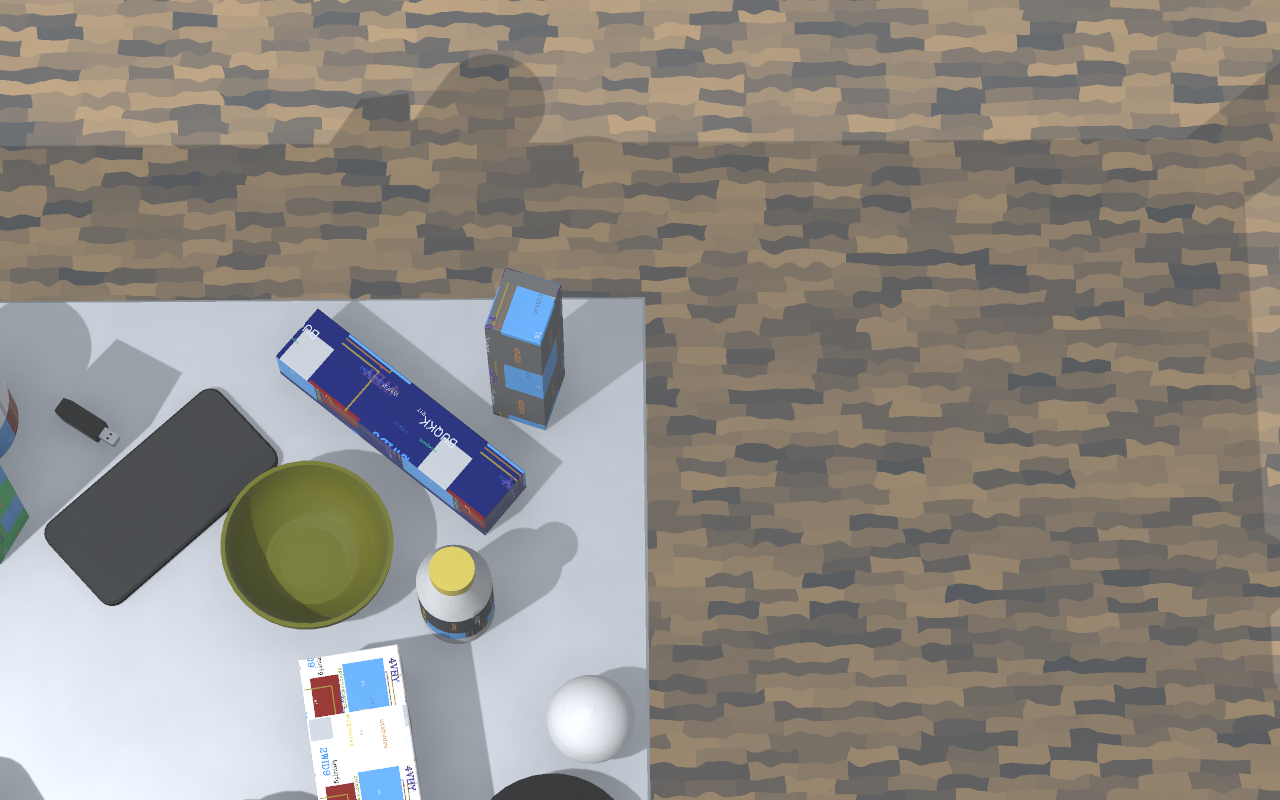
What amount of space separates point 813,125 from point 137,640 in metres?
1.262

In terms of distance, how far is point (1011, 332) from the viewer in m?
3.506

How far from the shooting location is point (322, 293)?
351.2 centimetres

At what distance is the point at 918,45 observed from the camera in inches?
141.44

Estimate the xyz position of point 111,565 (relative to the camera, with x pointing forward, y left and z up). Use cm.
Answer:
(250.0, 35.8, -11.2)

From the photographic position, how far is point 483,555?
251.3cm

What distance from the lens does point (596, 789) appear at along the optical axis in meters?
2.441

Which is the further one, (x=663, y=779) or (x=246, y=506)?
(x=663, y=779)

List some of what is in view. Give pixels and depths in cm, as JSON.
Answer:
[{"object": "phone", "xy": [160, 497], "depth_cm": 251.5}, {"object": "plug", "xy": [86, 422], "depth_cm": 252.5}]

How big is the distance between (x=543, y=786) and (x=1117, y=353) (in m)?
1.216

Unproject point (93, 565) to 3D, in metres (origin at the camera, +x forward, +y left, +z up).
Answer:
(2.500, 0.370, -0.112)

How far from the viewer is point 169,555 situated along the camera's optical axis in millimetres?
2503

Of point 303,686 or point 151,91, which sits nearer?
point 303,686

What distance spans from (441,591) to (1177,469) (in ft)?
4.064

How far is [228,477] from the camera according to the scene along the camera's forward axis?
2519mm

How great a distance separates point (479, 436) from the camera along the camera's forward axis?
98.23 inches

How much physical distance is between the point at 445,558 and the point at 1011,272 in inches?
48.82
